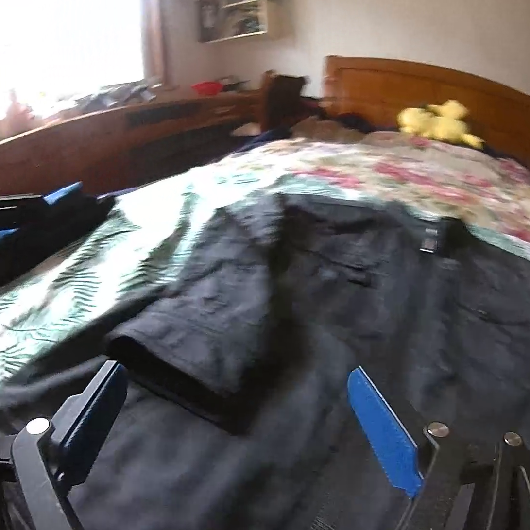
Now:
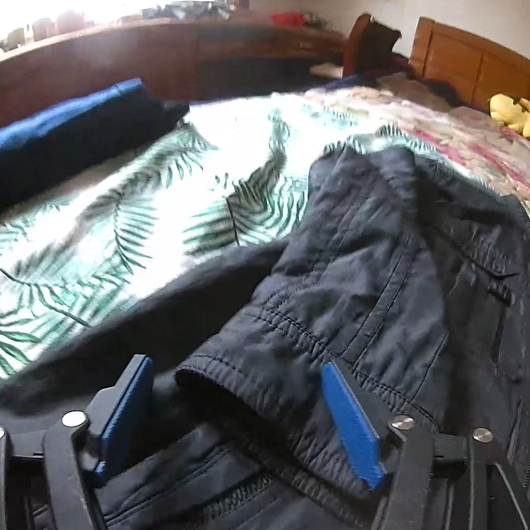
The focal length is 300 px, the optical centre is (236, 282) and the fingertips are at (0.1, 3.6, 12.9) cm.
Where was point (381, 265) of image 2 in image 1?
[222, 278]
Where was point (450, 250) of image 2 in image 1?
[310, 260]
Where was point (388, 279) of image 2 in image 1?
[227, 287]
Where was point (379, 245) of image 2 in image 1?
[223, 267]
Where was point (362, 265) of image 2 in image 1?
[210, 281]
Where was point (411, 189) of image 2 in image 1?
[276, 224]
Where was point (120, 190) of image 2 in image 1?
[73, 268]
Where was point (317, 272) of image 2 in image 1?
[183, 293]
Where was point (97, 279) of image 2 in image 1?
[65, 321]
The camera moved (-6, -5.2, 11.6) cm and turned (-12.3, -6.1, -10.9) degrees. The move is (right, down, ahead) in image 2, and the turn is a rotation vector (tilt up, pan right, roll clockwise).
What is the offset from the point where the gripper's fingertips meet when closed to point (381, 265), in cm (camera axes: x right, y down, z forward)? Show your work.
Match in image 1: (222, 278)
Lens distortion: too large to triangulate
Estimated depth ≈ 16.2 cm
Right of the camera ≈ 8.5 cm
Down from the camera ≈ -1.0 cm
From the fingertips = (right, down, depth) - fingertips = (8.5, -1.0, 16.2) - (0.1, 3.6, 12.9) = (8.4, -4.6, 3.3) cm
Would the fingertips close on that exact spot? no
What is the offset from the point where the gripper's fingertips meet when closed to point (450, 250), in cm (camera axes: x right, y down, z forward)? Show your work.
Match in image 1: (310, 260)
Lens distortion: too large to triangulate
Estimated depth ≈ 23.4 cm
Right of the camera ≈ 20.7 cm
Down from the camera ≈ -3.0 cm
From the fingertips = (right, down, depth) - fingertips = (20.7, -3.0, 23.4) - (0.1, 3.6, 12.9) = (20.6, -6.6, 10.5) cm
Would the fingertips close on that exact spot? no
